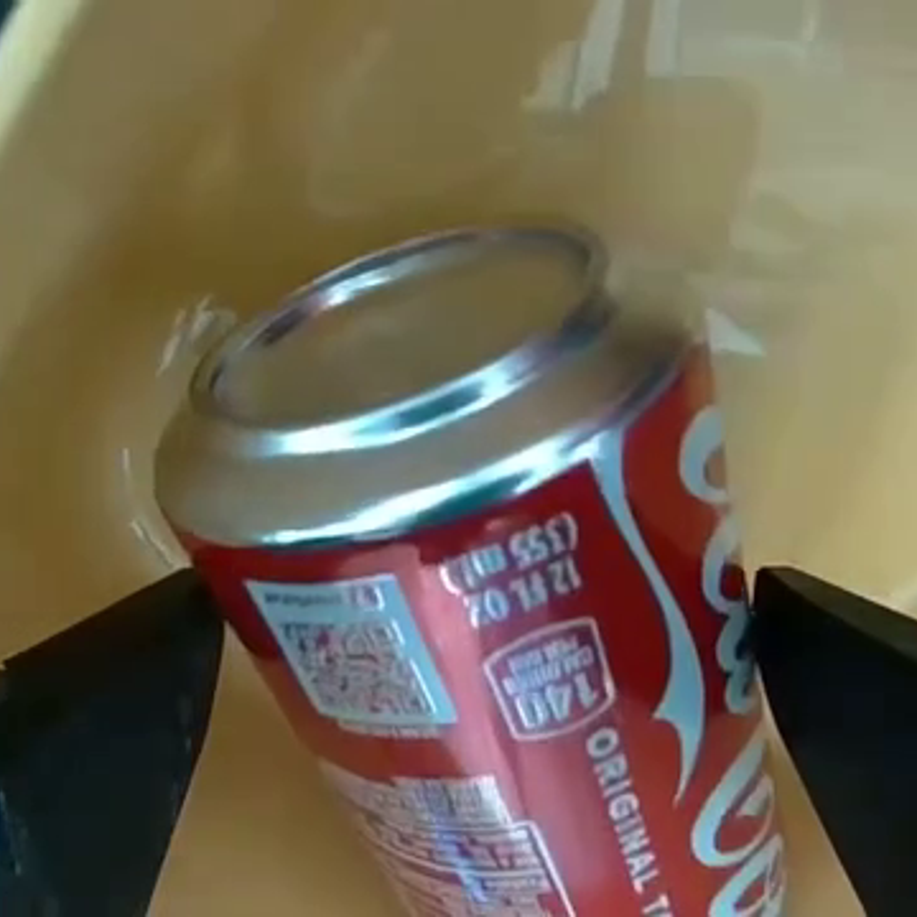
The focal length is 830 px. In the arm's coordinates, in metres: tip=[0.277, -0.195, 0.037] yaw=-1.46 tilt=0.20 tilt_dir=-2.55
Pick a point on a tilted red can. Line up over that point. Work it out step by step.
Tilted red can: pixel (469, 510)
Where the gripper would land: (484, 601)
Error right in the image ≈ -0.006 m
Error up in the image ≈ 0.029 m
Image right, in the arm's axes = (cos(yaw), sin(yaw)) = (cos(-1.46), sin(-1.46)) = (0.111, -0.994)
Image up, in the arm's axes = (-sin(yaw), cos(yaw)) = (0.994, 0.111)
Move = error right × image right + error up × image up = -0.006 × (0.111, -0.994) + 0.029 × (0.994, 0.111) = (0.028, 0.009) m
Goal = tip + move = (0.277, -0.195) + (0.028, 0.009) = (0.305, -0.186) m
Distance to move = √(0.028² + 0.009²) = 0.029 m
Lined up already (within 0.02 m)? 0.029 ≥ 0.02, so no
